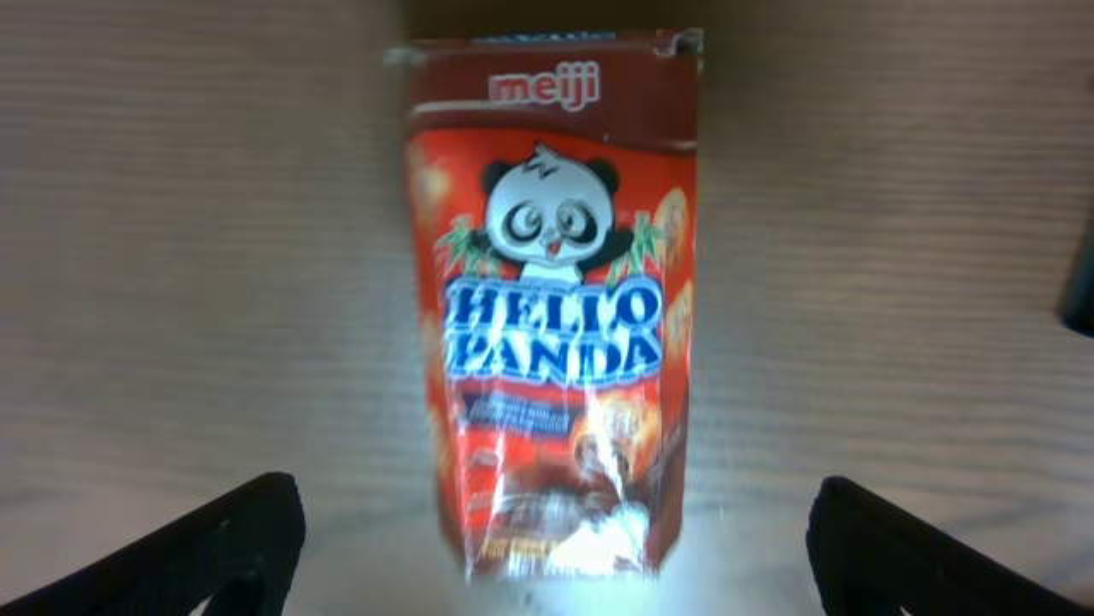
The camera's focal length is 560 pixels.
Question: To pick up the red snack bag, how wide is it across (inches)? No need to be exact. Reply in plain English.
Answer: Somewhere near 3 inches.

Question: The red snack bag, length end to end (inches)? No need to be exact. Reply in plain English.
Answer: Looks like 6 inches.

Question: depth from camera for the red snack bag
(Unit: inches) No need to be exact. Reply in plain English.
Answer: 5 inches, roughly.

